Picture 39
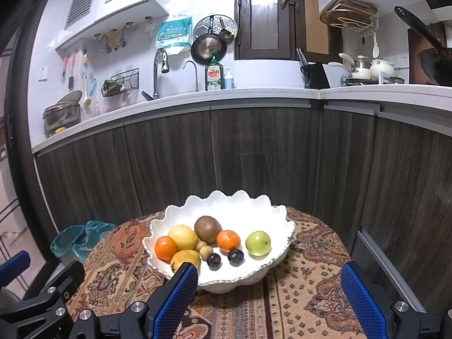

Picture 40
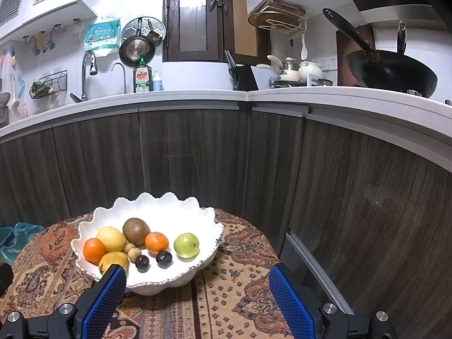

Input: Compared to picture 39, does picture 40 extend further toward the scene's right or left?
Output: right
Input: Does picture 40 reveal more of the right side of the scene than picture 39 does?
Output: yes
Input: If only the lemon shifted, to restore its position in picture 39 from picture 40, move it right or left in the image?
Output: right
